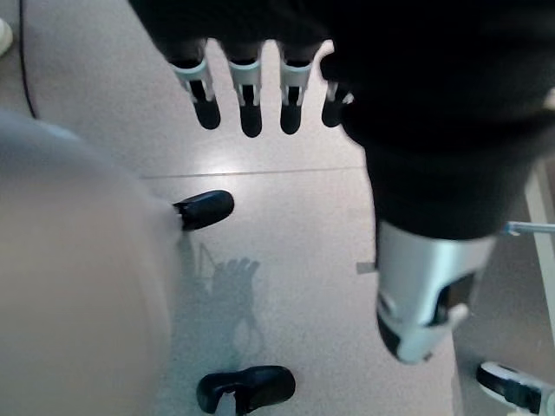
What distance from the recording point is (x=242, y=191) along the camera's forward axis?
0.636 meters

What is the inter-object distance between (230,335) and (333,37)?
1.968ft

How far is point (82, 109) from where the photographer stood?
0.602 meters

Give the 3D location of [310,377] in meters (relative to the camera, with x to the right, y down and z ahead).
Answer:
(0.062, 0.330, 0.571)

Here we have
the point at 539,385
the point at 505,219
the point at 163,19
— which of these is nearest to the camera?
the point at 163,19

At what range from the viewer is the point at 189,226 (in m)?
0.580

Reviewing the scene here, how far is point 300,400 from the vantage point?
560 mm

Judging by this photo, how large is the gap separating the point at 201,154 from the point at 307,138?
26.1cm

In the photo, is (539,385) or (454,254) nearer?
(454,254)

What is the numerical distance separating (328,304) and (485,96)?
583 millimetres

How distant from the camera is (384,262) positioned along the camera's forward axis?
10.7 cm

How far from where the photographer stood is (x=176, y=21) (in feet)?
0.251

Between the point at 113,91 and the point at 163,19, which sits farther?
the point at 113,91

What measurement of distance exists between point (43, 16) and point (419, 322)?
0.940m

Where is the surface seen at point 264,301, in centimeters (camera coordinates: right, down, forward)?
(-3.9, 17.7, 59.8)

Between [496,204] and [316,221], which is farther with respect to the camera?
[316,221]

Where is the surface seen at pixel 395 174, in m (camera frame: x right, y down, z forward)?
(0.034, -0.014, 0.079)

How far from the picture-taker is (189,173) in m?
0.622

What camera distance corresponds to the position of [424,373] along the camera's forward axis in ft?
2.021

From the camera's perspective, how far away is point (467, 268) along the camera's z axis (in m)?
0.094

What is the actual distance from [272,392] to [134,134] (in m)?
0.620

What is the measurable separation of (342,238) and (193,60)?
571 millimetres

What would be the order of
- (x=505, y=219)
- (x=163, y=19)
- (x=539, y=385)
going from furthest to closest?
1. (x=539, y=385)
2. (x=505, y=219)
3. (x=163, y=19)
